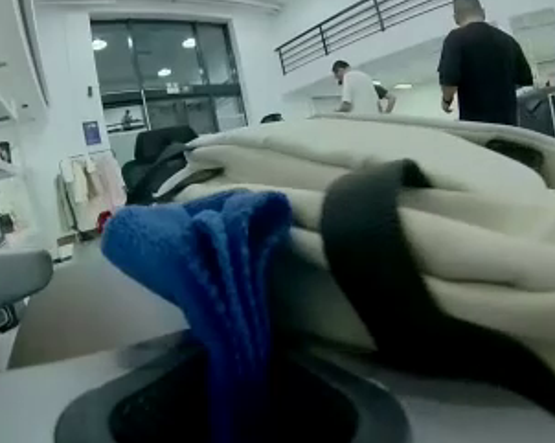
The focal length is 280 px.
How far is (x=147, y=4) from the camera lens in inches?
174.93

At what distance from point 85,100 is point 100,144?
0.909 meters

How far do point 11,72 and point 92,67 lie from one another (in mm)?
2532

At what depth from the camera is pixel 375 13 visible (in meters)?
4.574

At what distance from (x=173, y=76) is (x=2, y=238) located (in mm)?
5559

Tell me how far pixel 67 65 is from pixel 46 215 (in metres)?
2.875

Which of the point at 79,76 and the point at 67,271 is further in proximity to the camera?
the point at 79,76

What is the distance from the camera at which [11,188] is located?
335.8cm

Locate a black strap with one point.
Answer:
(383, 254)

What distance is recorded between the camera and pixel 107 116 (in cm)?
461.4

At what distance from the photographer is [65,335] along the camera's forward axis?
26.2 cm

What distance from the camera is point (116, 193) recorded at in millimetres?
4621

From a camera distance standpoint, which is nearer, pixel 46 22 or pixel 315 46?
pixel 46 22

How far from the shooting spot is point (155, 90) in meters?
5.154

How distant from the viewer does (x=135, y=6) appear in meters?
4.290

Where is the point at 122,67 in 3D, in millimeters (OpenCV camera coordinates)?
(-3189, -3197, 4650)

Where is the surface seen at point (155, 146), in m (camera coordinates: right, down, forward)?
(-0.628, -0.385, 1.300)

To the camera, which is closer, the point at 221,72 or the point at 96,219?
the point at 96,219
